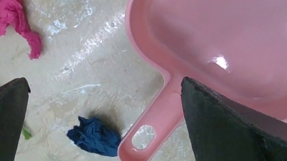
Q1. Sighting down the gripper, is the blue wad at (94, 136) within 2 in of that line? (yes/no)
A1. no

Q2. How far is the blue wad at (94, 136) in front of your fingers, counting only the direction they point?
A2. Approximately 3.7 cm.

